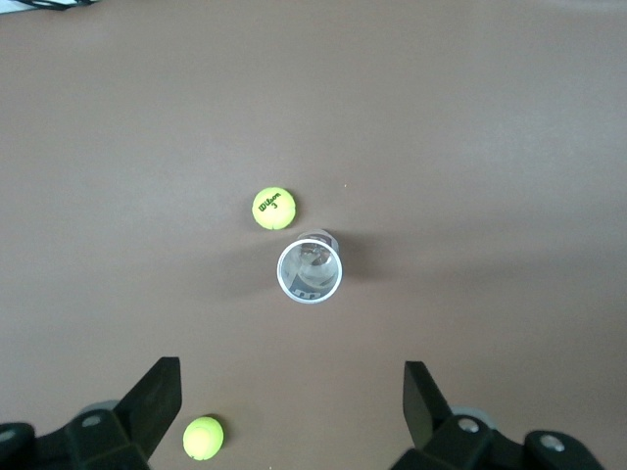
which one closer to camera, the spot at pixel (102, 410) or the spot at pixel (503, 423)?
spot at pixel (102, 410)

